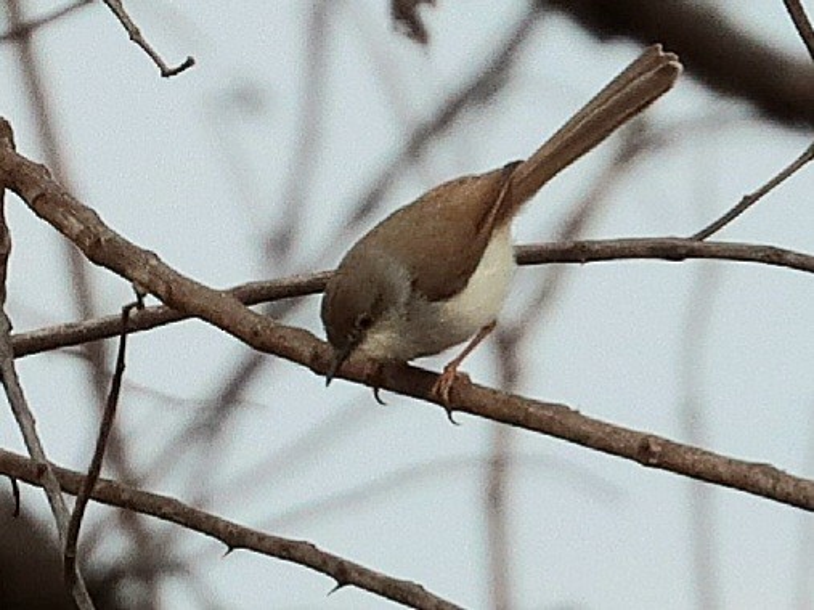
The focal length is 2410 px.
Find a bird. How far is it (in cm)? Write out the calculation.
Position in the image: (463, 244)
Endpoints: (328, 370), (675, 55)
Size in the image = √((675 − 328)² + (370 − 55)²) = 469 px
Real size ≈ 10.2 cm
Depth = focal length × real size / size in the image = 2410 × 10.2 / 469 = 52.4 cm
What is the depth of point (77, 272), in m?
0.544
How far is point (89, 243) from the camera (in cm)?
40.2
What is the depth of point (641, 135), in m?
0.652
